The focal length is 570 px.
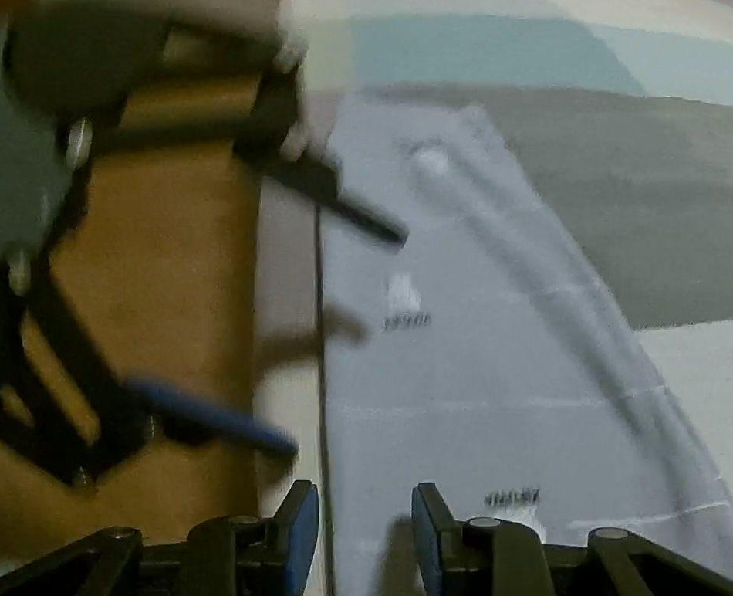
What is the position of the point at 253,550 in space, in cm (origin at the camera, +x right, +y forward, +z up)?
(-2.2, 10.1, -4.8)

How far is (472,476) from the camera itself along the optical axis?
7.07 inches

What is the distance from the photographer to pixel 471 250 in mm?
257

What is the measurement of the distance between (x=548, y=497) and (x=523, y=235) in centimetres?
13.3

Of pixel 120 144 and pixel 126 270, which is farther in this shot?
pixel 126 270

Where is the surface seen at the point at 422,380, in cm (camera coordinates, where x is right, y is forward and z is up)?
(2.0, 20.8, -3.0)

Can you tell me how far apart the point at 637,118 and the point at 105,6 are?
1.174ft

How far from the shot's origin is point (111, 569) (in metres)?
0.076

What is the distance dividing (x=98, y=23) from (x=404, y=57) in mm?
331

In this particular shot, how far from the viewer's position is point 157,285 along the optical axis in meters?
0.942

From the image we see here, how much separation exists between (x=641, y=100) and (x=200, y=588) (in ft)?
1.466

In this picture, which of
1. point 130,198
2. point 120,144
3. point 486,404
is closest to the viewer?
point 120,144

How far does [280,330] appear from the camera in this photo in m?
0.235

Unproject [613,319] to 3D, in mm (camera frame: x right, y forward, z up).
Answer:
(104, 227, -7)

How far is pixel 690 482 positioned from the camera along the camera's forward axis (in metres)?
0.172

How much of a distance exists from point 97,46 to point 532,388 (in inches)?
7.27

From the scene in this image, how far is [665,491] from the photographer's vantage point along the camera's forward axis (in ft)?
0.562

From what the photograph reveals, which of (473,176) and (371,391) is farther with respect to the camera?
(473,176)

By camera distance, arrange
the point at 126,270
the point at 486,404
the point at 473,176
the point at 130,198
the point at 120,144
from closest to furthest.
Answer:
the point at 120,144 < the point at 486,404 < the point at 473,176 < the point at 126,270 < the point at 130,198

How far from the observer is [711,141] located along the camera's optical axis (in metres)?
0.355

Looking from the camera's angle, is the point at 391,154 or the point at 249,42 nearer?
the point at 249,42

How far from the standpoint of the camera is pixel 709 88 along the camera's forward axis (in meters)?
0.430

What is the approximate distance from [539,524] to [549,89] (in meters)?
0.334
